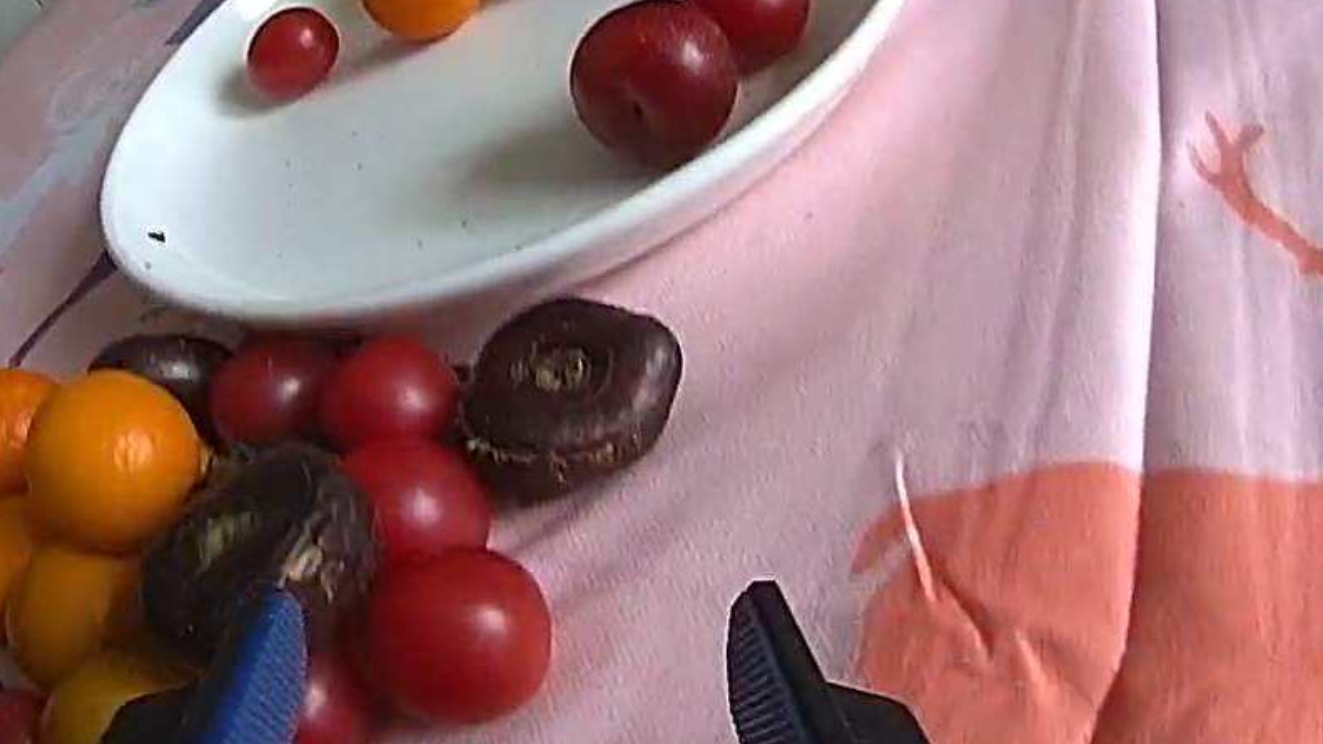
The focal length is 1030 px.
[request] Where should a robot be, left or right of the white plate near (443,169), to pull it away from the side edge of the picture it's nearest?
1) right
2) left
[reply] 1) right
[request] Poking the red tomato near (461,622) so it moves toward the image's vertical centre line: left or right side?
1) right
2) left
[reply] 2) left
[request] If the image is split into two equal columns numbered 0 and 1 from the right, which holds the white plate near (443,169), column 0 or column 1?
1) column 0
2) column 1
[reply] 2) column 1
